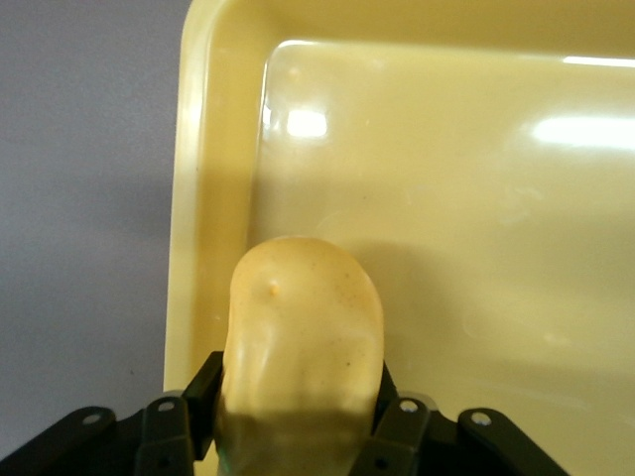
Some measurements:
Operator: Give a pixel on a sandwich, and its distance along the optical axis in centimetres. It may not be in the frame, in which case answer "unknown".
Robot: unknown
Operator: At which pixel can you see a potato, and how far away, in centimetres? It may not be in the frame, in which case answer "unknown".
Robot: <303, 346>, 12 cm
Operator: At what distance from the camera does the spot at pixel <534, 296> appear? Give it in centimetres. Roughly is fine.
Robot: The spot at pixel <534, 296> sits about 18 cm away.
